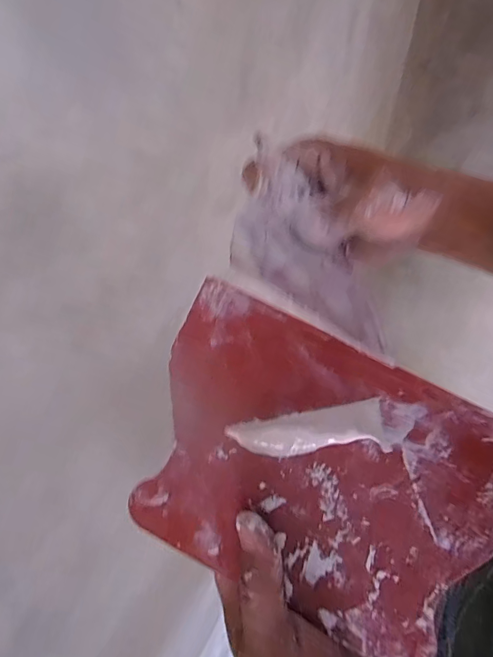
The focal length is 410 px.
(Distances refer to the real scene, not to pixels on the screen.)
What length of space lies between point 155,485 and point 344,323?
140 millimetres

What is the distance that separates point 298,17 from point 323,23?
0.096 metres

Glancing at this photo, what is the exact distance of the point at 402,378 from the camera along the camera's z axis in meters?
0.235

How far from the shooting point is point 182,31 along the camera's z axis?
30.3 cm

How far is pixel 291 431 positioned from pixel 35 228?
0.695ft

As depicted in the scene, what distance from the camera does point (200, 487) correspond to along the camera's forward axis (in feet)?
0.779

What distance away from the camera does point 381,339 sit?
0.760 ft

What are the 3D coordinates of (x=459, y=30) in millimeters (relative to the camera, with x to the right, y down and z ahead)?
(416, -583, 755)

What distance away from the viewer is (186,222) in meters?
0.403

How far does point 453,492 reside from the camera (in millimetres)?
238

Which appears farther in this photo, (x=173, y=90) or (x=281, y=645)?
(x=173, y=90)

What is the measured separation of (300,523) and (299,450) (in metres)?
0.039

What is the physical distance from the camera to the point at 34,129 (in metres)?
0.237

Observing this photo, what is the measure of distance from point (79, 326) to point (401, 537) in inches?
10.67

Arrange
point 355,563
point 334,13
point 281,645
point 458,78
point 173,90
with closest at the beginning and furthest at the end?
point 281,645 → point 355,563 → point 173,90 → point 334,13 → point 458,78

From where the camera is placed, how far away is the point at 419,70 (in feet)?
2.741

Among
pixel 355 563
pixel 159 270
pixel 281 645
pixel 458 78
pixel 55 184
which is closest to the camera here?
pixel 281 645

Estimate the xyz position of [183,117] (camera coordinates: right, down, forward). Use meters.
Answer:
(-0.056, -0.188, 0.344)

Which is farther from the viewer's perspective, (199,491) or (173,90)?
(173,90)

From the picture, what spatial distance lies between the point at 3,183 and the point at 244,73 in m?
0.274

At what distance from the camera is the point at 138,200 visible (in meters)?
0.336

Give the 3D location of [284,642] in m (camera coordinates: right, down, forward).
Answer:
(0.018, 0.150, 0.213)
